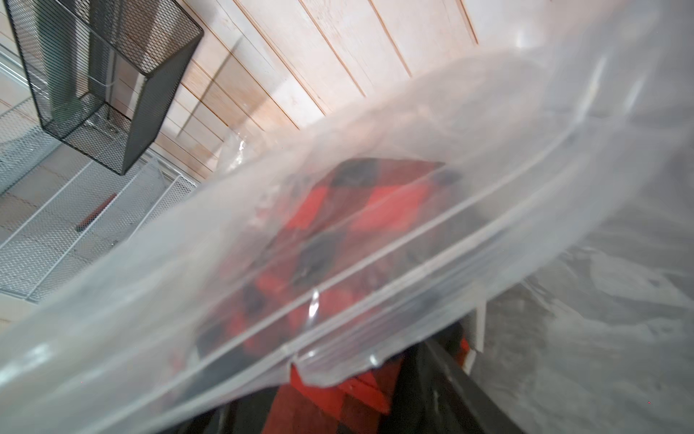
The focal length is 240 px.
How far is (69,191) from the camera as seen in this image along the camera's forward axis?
0.519 m

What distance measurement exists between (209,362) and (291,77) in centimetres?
39.1

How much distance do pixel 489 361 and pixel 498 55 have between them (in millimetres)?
300

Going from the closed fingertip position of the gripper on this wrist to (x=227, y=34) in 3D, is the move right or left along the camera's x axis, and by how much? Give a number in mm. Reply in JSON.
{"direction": "left", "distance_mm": 160}

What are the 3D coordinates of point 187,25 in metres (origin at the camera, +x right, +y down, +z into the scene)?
(-0.220, -0.268, 0.368)

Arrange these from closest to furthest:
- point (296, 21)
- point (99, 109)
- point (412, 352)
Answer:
point (412, 352) → point (296, 21) → point (99, 109)

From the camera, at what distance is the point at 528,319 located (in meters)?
0.138

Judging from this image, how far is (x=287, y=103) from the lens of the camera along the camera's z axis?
436 millimetres

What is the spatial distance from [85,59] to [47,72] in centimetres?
5.7

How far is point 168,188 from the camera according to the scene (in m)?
0.621

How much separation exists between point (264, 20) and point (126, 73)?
1.045ft

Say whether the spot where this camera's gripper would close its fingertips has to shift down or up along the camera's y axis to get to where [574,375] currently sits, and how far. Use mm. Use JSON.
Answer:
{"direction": "down", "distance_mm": 21}

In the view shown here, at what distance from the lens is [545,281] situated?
0.464ft

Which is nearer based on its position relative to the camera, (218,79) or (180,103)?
(218,79)

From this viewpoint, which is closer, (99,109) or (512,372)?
(512,372)

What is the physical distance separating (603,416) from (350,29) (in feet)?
1.264

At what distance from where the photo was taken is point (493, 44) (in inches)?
10.84

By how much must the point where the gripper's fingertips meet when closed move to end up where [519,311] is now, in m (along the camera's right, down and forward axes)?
(0.110, 0.003, 0.048)

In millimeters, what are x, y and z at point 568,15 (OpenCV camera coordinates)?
(224, -177, 230)

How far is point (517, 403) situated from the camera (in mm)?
124

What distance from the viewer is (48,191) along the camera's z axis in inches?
19.80

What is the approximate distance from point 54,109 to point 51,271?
11.50 inches

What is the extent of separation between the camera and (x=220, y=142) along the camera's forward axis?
0.563 metres

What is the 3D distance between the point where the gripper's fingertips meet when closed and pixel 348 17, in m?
0.355

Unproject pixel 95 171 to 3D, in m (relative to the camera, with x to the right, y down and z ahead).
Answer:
(-0.536, -0.090, 0.545)

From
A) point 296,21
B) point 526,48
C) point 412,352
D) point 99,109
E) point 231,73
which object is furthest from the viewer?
point 99,109

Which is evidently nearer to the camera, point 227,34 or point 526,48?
point 526,48
